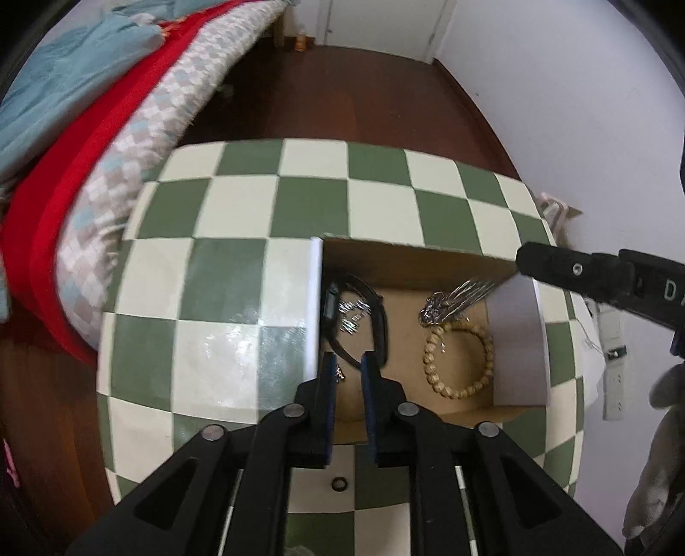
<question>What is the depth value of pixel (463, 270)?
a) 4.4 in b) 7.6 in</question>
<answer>b</answer>
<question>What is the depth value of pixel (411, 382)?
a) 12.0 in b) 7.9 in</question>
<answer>b</answer>
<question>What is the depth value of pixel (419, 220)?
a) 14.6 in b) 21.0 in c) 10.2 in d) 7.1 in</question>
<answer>c</answer>
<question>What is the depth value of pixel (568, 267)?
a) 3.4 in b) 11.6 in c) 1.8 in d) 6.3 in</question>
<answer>a</answer>
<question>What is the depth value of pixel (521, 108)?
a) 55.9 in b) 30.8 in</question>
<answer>b</answer>
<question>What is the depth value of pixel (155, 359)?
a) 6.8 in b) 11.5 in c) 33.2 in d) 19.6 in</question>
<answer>a</answer>
